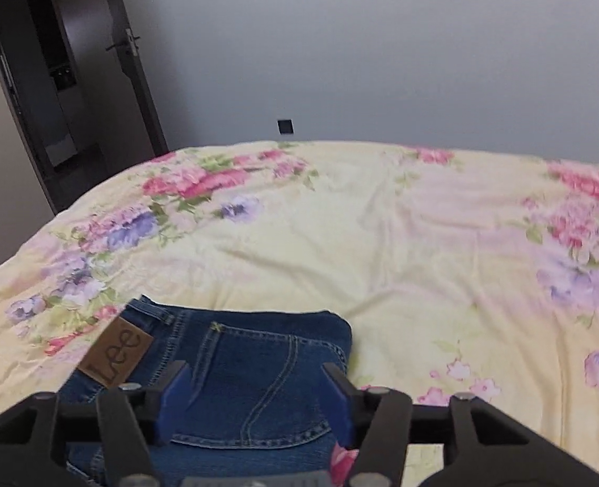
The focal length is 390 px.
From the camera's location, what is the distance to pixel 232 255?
56.2cm

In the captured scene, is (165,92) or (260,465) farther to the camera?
(165,92)

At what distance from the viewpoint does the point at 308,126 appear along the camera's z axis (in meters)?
2.15

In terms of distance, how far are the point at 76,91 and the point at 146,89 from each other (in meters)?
2.46

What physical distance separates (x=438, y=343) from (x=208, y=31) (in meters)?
2.22

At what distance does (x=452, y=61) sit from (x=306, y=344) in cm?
168.7

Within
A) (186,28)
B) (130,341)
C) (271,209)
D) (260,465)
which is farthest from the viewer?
(186,28)

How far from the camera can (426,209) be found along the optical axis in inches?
23.08

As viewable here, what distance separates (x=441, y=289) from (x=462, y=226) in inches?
5.39

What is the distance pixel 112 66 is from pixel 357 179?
6.751 feet

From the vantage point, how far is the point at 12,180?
4.937 feet

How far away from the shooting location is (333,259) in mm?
522

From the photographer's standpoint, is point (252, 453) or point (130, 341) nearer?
point (252, 453)

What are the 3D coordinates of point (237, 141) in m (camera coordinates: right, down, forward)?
(-0.386, -0.651, 2.438)

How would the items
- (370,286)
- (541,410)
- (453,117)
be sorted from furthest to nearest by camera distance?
(453,117), (370,286), (541,410)

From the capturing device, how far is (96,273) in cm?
58.5

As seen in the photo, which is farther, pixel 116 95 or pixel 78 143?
pixel 78 143

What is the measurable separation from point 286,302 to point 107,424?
1.320ft

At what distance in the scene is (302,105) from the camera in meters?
2.09

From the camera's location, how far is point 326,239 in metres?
0.56

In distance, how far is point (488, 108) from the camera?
1616 millimetres

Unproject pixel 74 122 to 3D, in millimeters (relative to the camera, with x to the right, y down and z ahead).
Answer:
(-2513, -1441, 3827)

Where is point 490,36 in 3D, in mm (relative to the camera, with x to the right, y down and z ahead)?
(872, -929, 1431)
